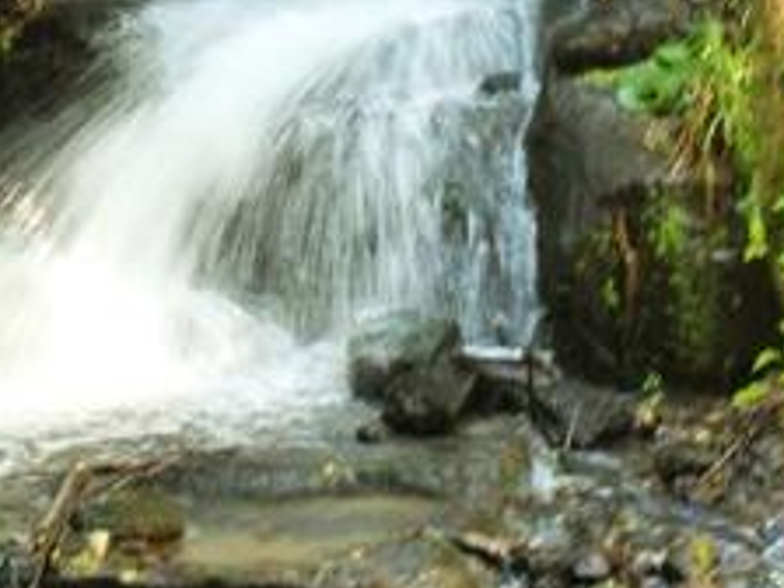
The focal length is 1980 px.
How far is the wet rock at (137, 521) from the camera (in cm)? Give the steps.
Edges: (76, 525), (185, 521)
Actual size ≈ 35.6 cm
Size in pixels = √((185 - 76)² + (525 - 521)²) = 109 px
Depth = focal length × actual size / size in pixels = 1980 × 35.6 / 109 = 646.7 cm
